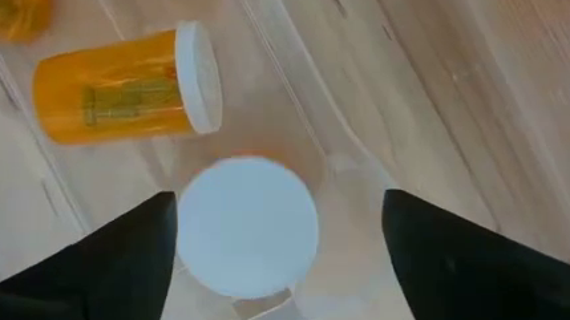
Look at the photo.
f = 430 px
Does pixel 148,68 lie beyond 0.2 metres of the camera? Yes or no? Answer: No
Does pixel 561,171 lie beyond 0.1 metres of the camera? Yes or no? Answer: Yes
Does the white-capped translucent orange pill bottle seen at 246,223 lie beyond 0.3 metres of the camera? Yes or no? Answer: No
Does pixel 49,45 lie beyond 0.4 metres of the camera? Yes or no? Answer: No
Does pixel 258,243 lie beyond 0.3 metres of the camera? Yes or no? Answer: No
Does pixel 403,16 lie beyond 0.4 metres of the camera? Yes or no? Answer: No
Now find how far pixel 49,45 is from the white-capped translucent orange pill bottle seen at 246,223. Tell me briefly. Answer: Straight line: 0.141 metres.
Distance from camera: which is greater, pixel 288,266 or pixel 548,275? Tell me briefly. Answer: Pixel 288,266, I'd say.
